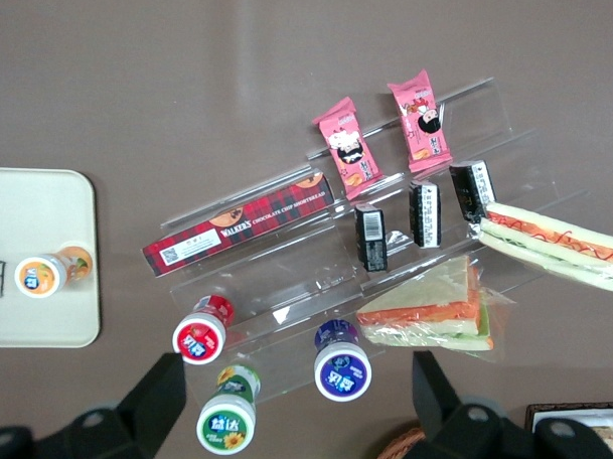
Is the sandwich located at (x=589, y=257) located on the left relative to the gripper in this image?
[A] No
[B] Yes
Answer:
A
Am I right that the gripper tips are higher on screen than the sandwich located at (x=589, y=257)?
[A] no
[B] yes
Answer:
A
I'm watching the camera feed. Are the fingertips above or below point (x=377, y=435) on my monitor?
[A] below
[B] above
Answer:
B
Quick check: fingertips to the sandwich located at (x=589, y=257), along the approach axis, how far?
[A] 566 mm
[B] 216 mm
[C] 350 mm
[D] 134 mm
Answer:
B
